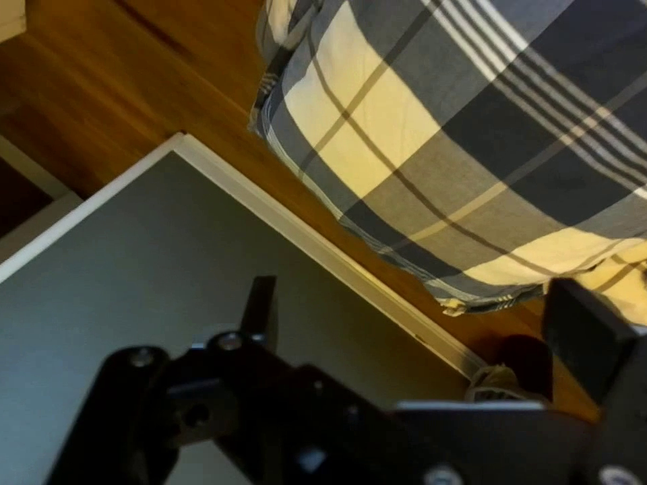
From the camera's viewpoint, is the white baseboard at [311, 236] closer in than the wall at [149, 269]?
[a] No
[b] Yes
a
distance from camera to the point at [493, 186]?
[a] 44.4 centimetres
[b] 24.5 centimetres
a
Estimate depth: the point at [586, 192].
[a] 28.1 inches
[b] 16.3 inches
b
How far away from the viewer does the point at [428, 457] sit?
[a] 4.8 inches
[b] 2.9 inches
b
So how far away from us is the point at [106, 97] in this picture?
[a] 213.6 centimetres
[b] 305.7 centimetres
a
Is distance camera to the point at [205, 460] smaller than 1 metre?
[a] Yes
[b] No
b
